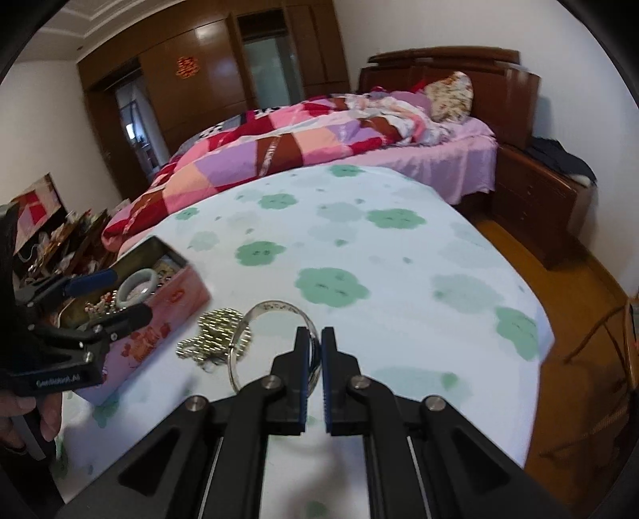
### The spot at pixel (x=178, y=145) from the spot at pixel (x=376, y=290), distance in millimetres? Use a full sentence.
The 3D distance between the spot at pixel (x=178, y=145) and the spot at pixel (x=376, y=290) comes to 3458 mm.

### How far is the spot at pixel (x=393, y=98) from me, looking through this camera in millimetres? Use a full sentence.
The spot at pixel (x=393, y=98) is at a depth of 1058 mm.

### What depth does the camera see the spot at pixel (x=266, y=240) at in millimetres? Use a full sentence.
In camera coordinates, the spot at pixel (x=266, y=240) has a depth of 301 mm.

